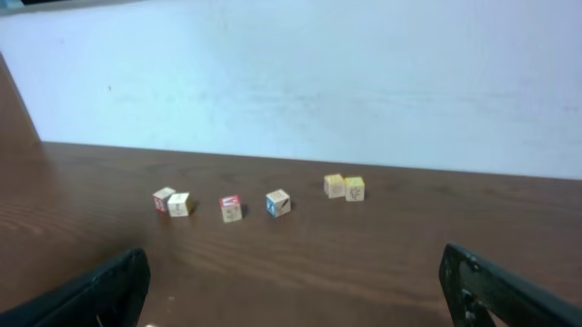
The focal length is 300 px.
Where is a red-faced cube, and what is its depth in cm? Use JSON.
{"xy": [231, 201], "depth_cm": 47.3}
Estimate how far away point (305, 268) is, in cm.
37.7
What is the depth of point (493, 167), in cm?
54.5
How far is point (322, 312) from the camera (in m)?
0.318
